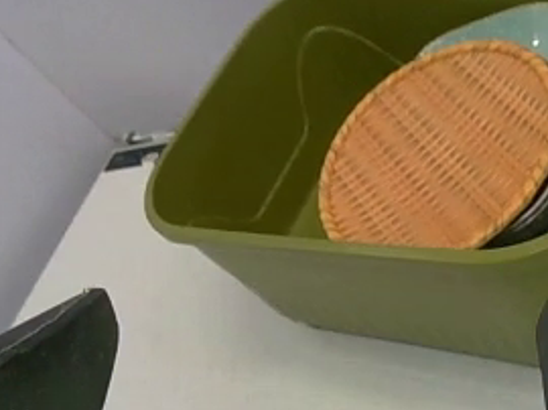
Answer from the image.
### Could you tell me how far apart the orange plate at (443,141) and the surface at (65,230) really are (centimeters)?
67.4 centimetres.

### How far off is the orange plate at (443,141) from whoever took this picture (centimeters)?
52.1 centimetres.

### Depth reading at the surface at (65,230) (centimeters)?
107.1 centimetres.

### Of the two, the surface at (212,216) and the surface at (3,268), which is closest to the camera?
The surface at (212,216).

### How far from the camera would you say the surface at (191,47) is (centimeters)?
91.8 centimetres.

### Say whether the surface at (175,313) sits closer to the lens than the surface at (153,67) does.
Yes.

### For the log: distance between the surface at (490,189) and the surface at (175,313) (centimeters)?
40.2 centimetres.

